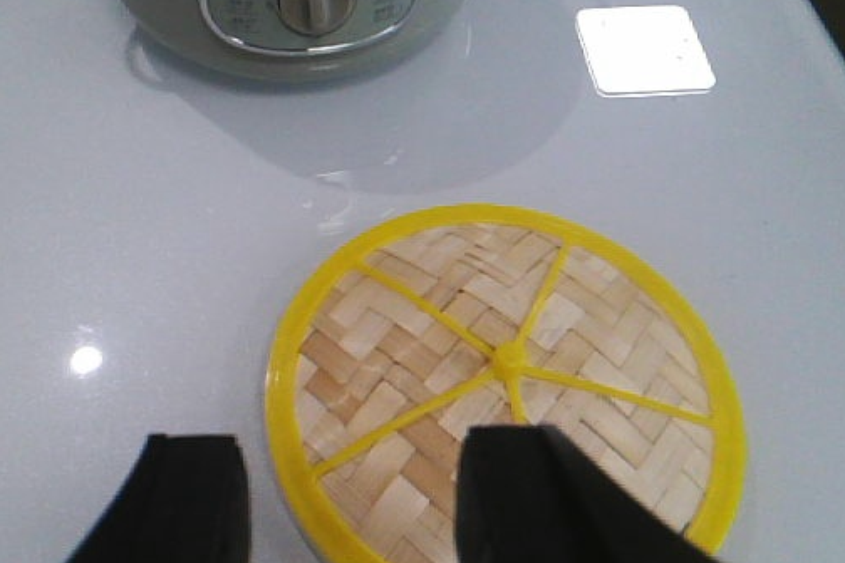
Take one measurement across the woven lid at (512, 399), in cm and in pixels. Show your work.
Physical span ≈ 22.0 cm
Edges: (283, 484), (704, 329)
Span in the image = √((704 - 283)² + (484 - 329)²) = 449 px
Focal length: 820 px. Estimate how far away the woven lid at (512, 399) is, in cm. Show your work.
Depth = focal length · physical span / span in the image = 820 · 22.0 / 449 = 40.2 cm
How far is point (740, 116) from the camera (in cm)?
52.0
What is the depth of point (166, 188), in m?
0.484
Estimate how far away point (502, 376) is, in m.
0.369
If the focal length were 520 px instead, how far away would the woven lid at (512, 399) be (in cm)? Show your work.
Depth = focal length · physical span / span in the image = 520 · 22.0 / 449 = 25.5 cm
